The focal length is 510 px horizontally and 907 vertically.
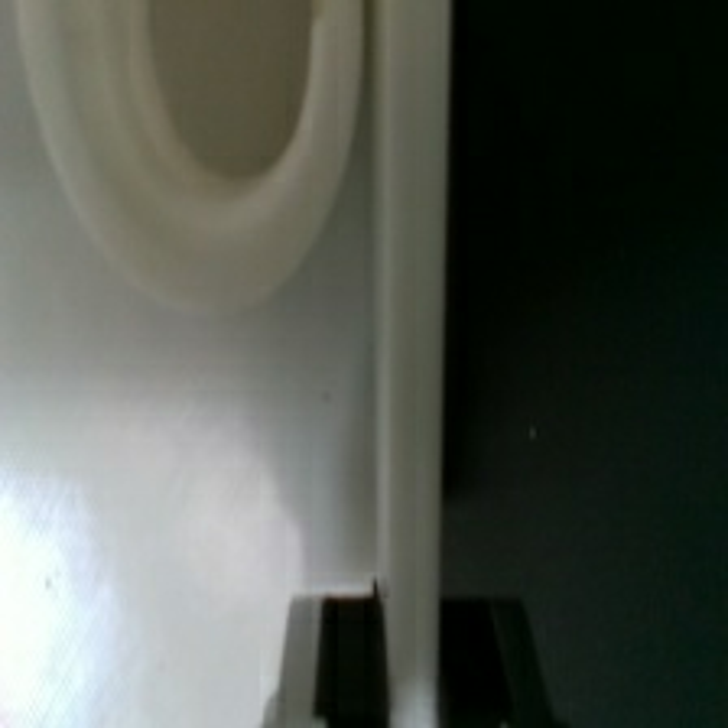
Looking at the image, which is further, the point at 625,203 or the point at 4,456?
the point at 625,203

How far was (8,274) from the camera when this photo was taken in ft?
0.26

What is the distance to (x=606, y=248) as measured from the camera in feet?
0.35

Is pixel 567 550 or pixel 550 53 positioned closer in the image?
pixel 550 53

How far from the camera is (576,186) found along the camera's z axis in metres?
0.10

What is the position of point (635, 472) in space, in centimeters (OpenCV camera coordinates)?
(6.0, 1.5, 11.7)

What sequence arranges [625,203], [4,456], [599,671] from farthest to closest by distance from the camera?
1. [599,671]
2. [625,203]
3. [4,456]

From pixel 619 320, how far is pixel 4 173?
11.3cm

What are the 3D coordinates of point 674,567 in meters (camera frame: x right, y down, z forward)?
(0.072, 0.028, 0.122)

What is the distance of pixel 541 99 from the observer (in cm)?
10.1

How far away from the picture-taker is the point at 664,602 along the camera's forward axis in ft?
0.41

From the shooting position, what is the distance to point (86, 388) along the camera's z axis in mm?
84

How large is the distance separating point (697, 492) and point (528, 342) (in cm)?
4.7

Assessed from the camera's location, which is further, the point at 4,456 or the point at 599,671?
the point at 599,671

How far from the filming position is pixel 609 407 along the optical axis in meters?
0.11

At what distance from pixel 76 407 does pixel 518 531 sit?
91mm

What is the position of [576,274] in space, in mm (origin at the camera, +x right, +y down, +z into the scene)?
(43, -10, 108)

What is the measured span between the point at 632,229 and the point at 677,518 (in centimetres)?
4.2

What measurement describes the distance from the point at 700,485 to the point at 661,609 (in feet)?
0.06

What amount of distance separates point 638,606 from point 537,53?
78 mm

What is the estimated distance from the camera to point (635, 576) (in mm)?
122

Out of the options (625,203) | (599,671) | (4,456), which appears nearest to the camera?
(4,456)

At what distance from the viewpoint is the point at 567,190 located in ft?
0.34
